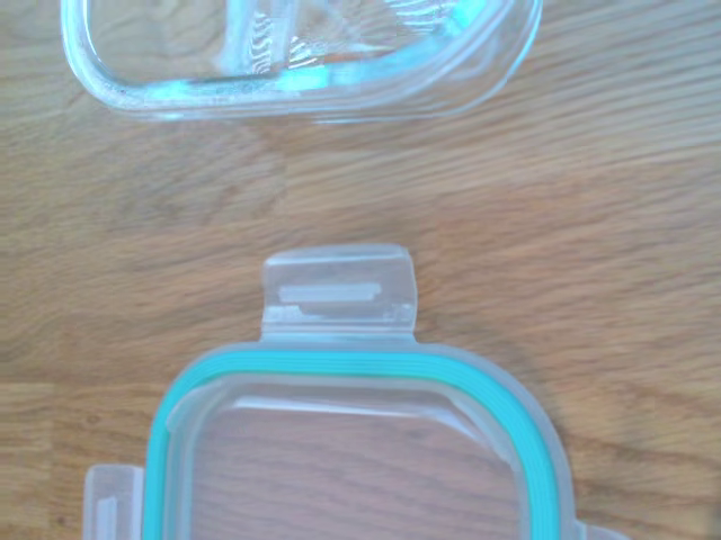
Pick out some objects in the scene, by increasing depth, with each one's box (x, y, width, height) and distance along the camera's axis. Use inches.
clear plastic container lid: [83, 245, 542, 295]; 7.5 in
clear glass food container: [62, 0, 480, 122]; 8.2 in

